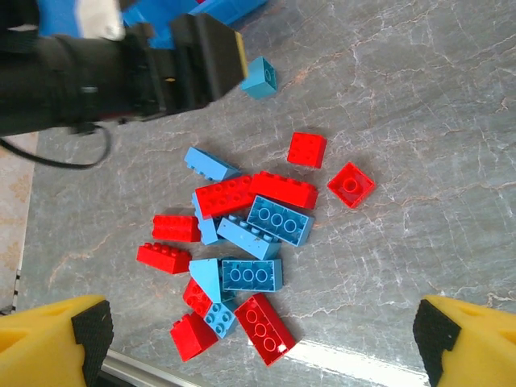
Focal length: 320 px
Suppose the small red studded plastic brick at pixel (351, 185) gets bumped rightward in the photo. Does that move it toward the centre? no
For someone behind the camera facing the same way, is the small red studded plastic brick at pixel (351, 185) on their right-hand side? yes
